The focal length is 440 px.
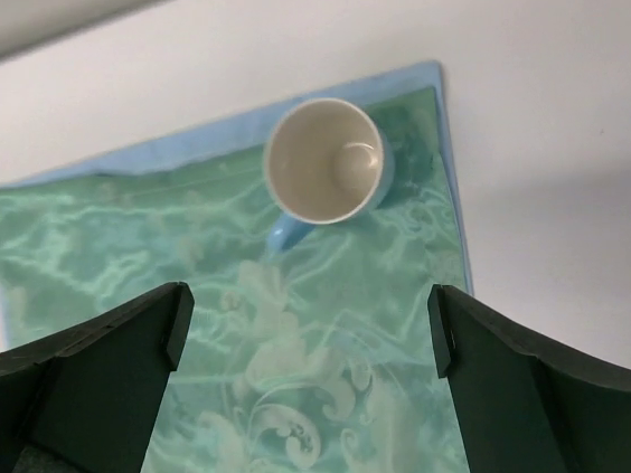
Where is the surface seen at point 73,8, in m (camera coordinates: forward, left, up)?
(0.449, 0.247, 0.233)

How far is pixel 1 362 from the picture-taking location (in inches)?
3.23

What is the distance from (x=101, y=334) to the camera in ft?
0.320

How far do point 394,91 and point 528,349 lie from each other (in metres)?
0.311

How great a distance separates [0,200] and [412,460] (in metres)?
0.530

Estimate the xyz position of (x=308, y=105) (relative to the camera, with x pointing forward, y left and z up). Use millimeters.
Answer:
(283, 5, 84)

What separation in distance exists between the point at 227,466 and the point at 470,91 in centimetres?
41.9

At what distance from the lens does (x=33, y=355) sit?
0.086 metres

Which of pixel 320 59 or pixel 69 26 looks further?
pixel 69 26

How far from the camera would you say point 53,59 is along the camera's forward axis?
48.4 centimetres

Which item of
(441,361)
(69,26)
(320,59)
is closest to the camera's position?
(441,361)

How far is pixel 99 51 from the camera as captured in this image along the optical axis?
463mm

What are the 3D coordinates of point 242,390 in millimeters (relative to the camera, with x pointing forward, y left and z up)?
(426, 71, -150)

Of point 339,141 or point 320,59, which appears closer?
point 339,141

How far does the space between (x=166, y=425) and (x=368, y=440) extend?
0.216m

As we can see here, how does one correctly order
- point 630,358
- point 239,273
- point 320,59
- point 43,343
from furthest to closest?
point 239,273 > point 320,59 > point 630,358 > point 43,343

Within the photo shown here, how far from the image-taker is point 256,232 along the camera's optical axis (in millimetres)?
409

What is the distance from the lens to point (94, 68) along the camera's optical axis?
0.466 meters

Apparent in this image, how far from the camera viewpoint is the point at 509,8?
334mm

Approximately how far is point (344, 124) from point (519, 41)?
0.155m

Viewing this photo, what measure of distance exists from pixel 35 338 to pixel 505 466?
55.9 centimetres

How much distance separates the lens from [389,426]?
0.384 meters
